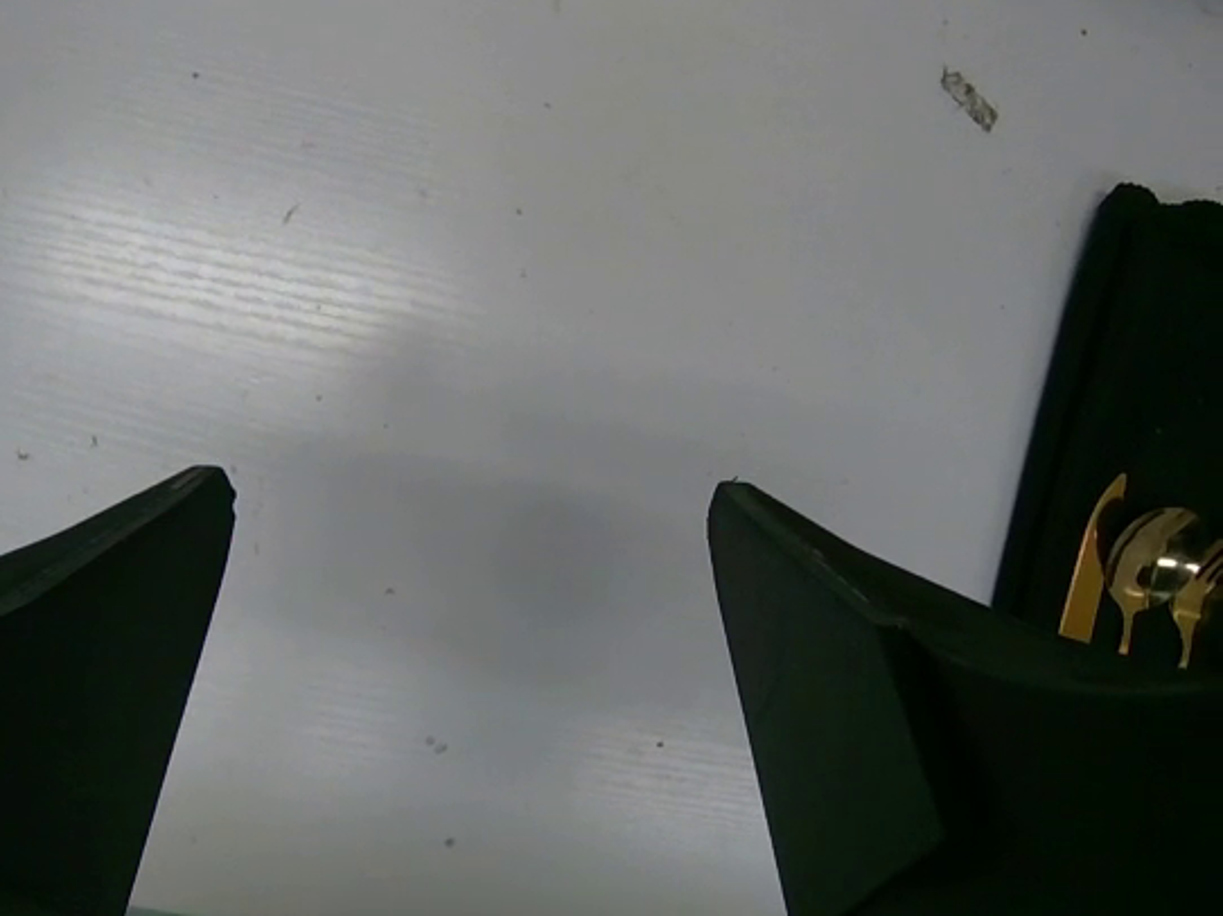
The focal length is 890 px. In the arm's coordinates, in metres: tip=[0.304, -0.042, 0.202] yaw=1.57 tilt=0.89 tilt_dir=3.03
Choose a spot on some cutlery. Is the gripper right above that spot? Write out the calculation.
Cutlery: pixel (1145, 556)
Where the gripper would land: (415, 435)
Offset right in the picture ≈ 0.295 m
Offset up in the picture ≈ -0.047 m
Picture right, in the arm's axes = (cos(yaw), sin(yaw)) = (cos(1.57), sin(1.57)) = (0.001, 1.000)
Picture up, in the arm's axes = (-sin(yaw), cos(yaw)) = (-1.000, 0.001)
Move = offset right × picture right + offset up × picture up = 0.295 × (0.001, 1.000) + (-0.047) × (-1.000, 0.001) = (0.047, 0.295) m
Target = tip + move = (0.304, -0.042) + (0.047, 0.295) = (0.351, 0.253) m
Distance to move = √(0.047² + 0.295²) = 0.299 m
Lined up (within 0.02 m)? 0.299 ≥ 0.02, so no
